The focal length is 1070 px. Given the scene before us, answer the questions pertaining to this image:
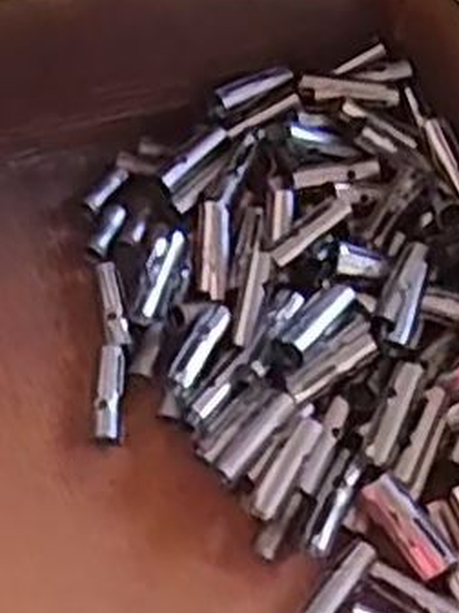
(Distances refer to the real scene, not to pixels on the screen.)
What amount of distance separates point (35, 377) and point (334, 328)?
115 mm

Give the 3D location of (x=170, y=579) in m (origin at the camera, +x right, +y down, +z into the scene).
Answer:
(-0.020, 0.094, 0.385)

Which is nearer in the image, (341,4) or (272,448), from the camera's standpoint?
(272,448)

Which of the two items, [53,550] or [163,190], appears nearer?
[53,550]

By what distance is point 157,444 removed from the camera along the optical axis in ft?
1.324

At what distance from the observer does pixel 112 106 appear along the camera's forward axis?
448 mm

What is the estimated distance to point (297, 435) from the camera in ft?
1.260

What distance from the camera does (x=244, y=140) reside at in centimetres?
44.4

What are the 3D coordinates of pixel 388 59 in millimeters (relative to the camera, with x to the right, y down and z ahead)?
(70, -109, 463)

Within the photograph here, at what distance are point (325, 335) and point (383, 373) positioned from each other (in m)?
0.026

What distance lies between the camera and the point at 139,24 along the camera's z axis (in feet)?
1.336

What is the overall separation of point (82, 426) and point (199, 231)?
0.089 meters

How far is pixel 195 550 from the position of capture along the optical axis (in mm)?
390

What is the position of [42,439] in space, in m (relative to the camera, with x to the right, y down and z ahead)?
(-0.069, 0.048, 0.404)

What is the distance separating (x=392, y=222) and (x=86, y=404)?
0.137 meters

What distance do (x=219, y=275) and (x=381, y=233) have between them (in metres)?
0.066

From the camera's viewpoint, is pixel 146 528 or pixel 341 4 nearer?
pixel 146 528

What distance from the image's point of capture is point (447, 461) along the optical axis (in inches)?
15.60

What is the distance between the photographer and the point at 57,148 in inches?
18.02

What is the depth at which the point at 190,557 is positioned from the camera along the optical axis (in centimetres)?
38.8

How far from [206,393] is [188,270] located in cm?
5.9
